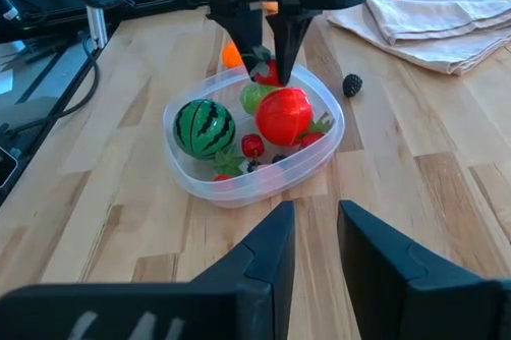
### Which horizontal and vertical shift centers the end effector on the dark berry near [351, 85] (mm)?
Shift 60mm right and 1mm up.

### Left or right of the claw is the cloth near [444, 35]?
Right, as far as I can tell.

### How far into the scene is the dark berry near [351, 85], counting from the camera (mm)?
Its depth is about 384mm.

